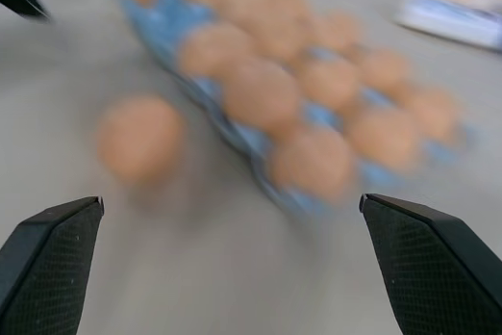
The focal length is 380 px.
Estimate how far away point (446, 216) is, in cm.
7.6
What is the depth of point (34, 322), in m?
0.063
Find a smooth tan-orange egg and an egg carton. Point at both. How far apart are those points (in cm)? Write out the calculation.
Smooth tan-orange egg: at (384, 135), depth ~ 21.1 cm
Egg carton: at (155, 36), depth ~ 28.5 cm
Difference in the image plane ~ 16.2 cm
Depth difference = 28.5 - 21.1 = 7.4 cm
Straight-line distance = sqrt(difference in the image plane**2 + depth difference**2) = sqrt(16.2**2 + 7.4**2) = 17.8 cm
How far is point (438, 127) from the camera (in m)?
0.223
